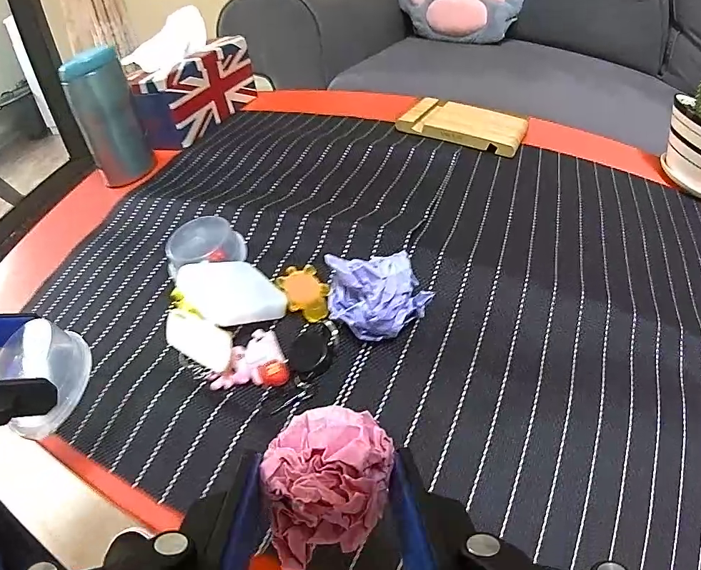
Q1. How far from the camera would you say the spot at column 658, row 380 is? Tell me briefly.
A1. The spot at column 658, row 380 sits about 22.0 centimeters away.

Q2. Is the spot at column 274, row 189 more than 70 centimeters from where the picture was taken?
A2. no

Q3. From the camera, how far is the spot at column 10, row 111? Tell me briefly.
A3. 201.2 centimeters.

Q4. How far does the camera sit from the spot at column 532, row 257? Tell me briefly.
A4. That's 29.7 centimeters.

